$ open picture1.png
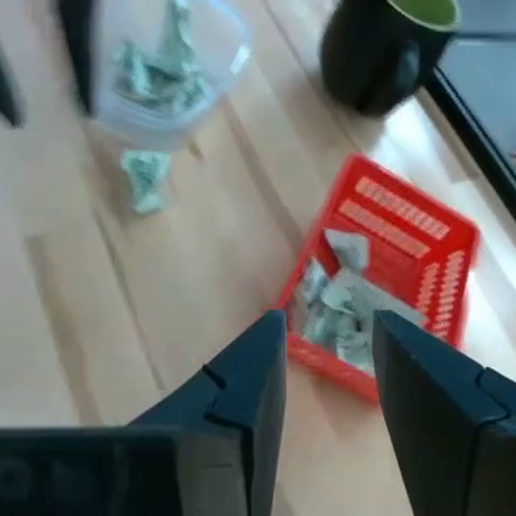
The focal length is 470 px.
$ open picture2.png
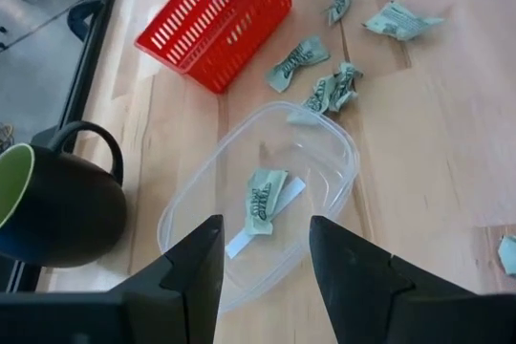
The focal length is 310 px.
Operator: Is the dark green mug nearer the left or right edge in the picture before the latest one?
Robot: right
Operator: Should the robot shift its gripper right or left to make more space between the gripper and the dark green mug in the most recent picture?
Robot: right
